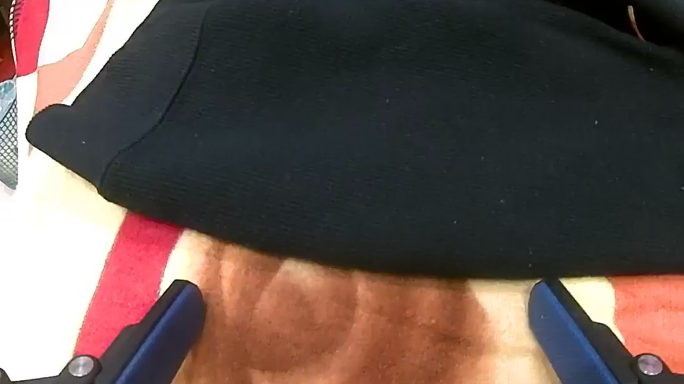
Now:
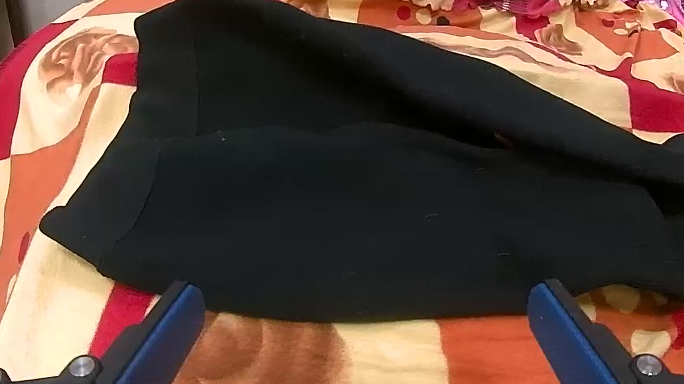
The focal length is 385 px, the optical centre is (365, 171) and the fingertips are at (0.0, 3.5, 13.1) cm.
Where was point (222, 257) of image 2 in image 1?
[294, 167]
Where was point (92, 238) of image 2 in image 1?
[94, 144]
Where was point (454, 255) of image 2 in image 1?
[635, 182]
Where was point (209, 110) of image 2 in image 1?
out of view
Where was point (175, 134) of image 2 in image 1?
out of view
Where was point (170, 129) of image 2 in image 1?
out of view
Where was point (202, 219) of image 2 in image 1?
[263, 108]
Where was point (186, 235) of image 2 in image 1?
[237, 132]
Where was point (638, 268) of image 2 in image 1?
out of view
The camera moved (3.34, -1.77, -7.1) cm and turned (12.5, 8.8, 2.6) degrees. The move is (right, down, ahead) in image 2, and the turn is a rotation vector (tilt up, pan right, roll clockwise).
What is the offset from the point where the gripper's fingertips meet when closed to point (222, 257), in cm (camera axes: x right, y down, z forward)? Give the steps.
In image 1: (294, 167)
Lens distortion: small
Corrected for the turn = (294, 167) rotated by (-12.5, -8.8, -2.6) degrees = (230, 259)
Parallax in x = 230 − 222 = 8 px, too small to triangulate
Depth ≈ 18.2 cm
Right of the camera ≈ -7.2 cm
Down from the camera ≈ 4.4 cm
Offset = (right, down, depth) − fingertips = (-7.2, 4.4, 18.2) − (0.0, 3.5, 13.1) = (-7.2, 0.9, 5.1) cm
Would the fingertips close on that exact spot? no
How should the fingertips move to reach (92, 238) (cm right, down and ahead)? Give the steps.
In image 1: (94, 144)
Lens distortion: too large to triangulate
Depth ≈ 17.1 cm
Right of the camera ≈ -15.1 cm
Down from the camera ≈ 3.7 cm
Offset = (right, down, depth) − fingertips = (-15.1, 3.7, 17.1) − (0.0, 3.5, 13.1) = (-15.1, 0.2, 4.0) cm
Would the fingertips close on that exact spot? no
